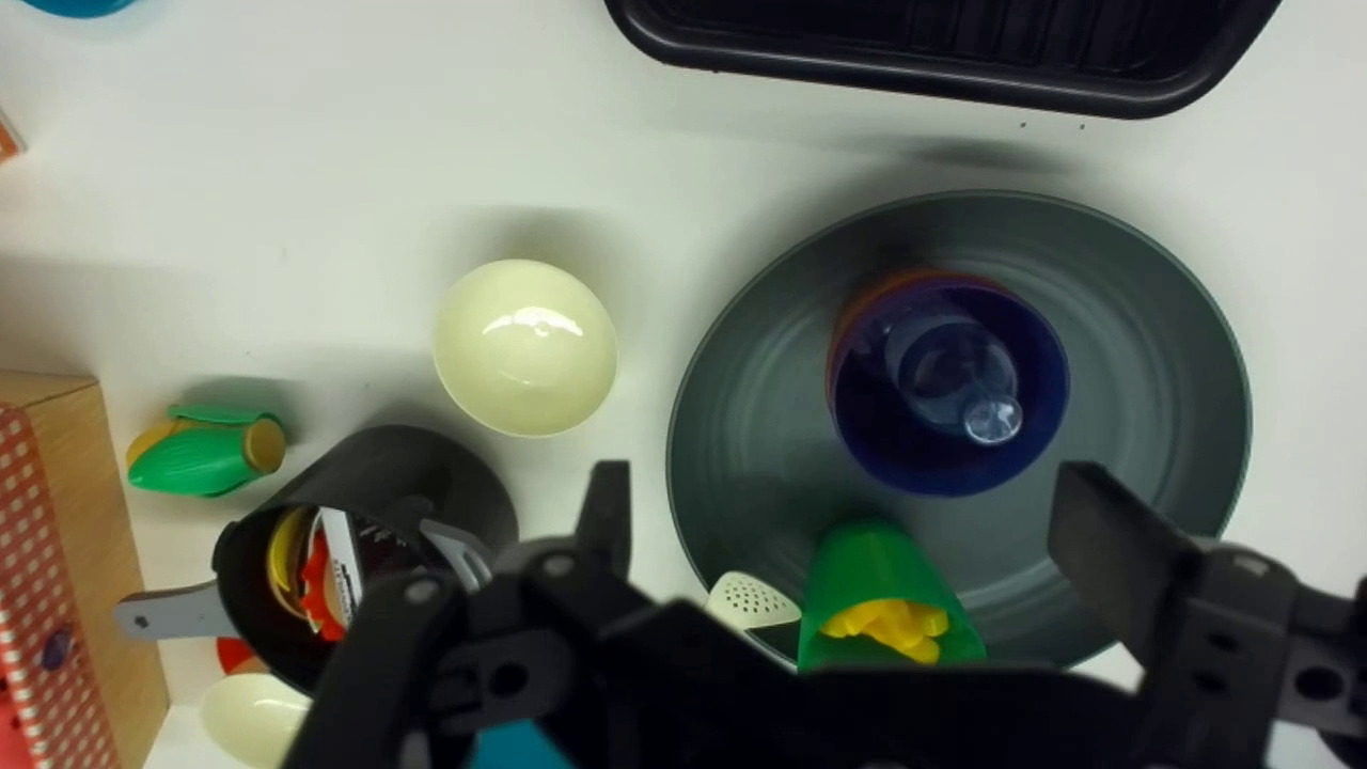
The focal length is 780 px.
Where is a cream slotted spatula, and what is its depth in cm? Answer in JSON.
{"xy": [748, 601], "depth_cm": 36.5}
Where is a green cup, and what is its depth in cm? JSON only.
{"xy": [870, 567], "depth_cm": 34.5}
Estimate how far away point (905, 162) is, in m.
0.340
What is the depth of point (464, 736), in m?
0.112
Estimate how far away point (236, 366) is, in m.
0.400
